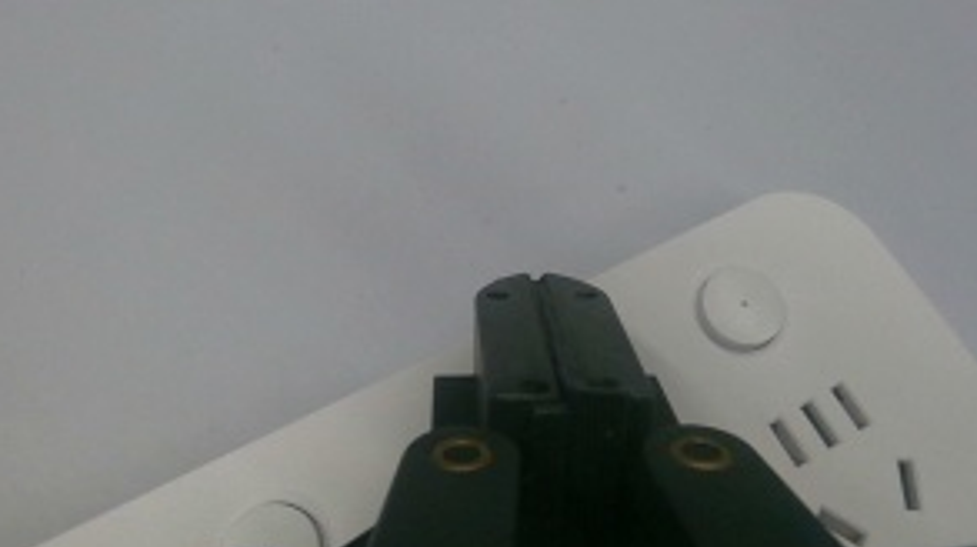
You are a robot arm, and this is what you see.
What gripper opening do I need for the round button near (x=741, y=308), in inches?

0.6 in

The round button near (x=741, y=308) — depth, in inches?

4.8 in

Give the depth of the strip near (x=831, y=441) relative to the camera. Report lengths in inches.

4.5 in

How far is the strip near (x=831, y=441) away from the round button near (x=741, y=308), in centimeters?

2.5 cm

